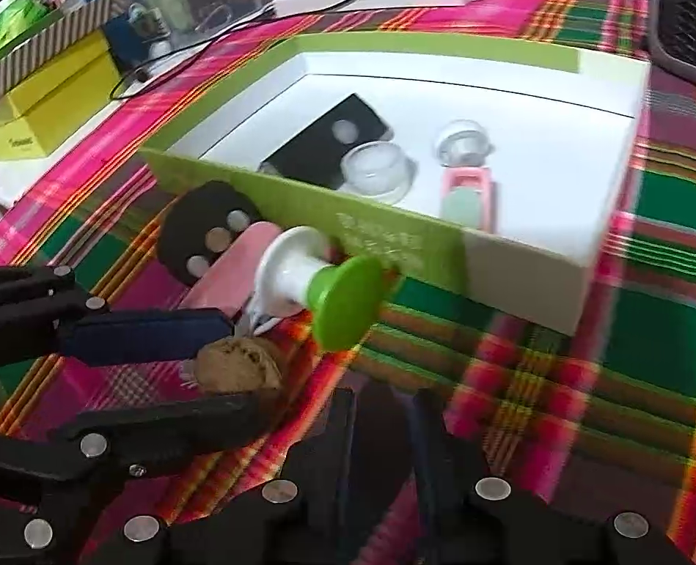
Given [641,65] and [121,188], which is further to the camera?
[121,188]

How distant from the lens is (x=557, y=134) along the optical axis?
0.199 m

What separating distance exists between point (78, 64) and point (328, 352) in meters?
0.510

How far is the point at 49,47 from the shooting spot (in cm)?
38.1

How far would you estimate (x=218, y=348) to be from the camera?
0.442ft

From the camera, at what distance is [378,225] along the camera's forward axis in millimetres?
152

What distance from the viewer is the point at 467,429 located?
0.407 ft

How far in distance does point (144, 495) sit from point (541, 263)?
5.93 inches

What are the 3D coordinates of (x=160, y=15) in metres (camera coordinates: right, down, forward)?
(-0.267, -0.372, 0.510)

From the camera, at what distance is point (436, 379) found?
5.41 inches

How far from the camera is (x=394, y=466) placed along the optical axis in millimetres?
123

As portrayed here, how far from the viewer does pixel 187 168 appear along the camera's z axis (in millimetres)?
210

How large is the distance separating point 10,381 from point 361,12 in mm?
472

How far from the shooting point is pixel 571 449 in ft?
0.361

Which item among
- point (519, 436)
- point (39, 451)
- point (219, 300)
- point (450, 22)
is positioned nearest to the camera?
point (39, 451)

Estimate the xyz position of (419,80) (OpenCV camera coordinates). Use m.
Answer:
(0.044, -0.130, 0.267)

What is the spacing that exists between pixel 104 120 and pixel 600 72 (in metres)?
0.475

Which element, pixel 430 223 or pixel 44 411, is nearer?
pixel 430 223

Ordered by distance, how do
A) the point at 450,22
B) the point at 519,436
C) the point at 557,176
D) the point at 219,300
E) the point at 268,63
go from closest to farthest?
1. the point at 519,436
2. the point at 219,300
3. the point at 557,176
4. the point at 268,63
5. the point at 450,22

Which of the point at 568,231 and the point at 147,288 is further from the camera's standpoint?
the point at 147,288

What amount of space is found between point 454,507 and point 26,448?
0.317 ft

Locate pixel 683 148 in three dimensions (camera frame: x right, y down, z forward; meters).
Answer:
(0.168, -0.070, 0.174)

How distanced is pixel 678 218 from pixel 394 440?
0.477 ft
